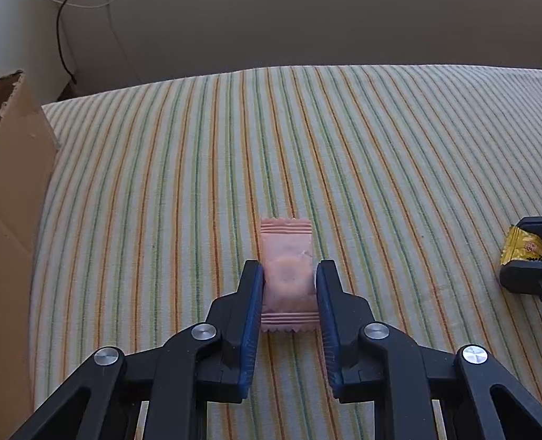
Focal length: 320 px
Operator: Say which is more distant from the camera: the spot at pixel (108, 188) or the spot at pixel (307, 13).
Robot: The spot at pixel (307, 13).
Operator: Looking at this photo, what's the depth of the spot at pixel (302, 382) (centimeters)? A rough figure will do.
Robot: About 11 centimeters.
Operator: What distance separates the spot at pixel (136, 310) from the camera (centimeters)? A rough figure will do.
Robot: About 13 centimeters.
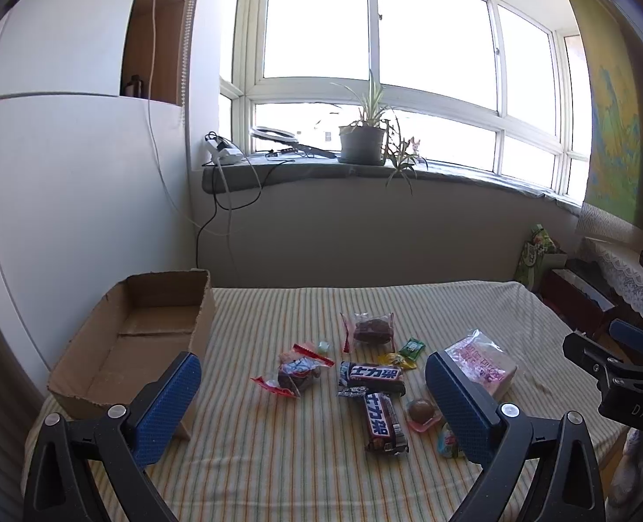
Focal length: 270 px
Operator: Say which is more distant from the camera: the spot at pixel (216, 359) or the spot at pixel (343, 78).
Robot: The spot at pixel (343, 78).
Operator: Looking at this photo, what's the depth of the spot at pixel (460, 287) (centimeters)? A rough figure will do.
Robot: About 47 centimeters.
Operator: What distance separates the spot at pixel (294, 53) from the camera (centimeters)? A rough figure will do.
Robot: About 117 centimeters.
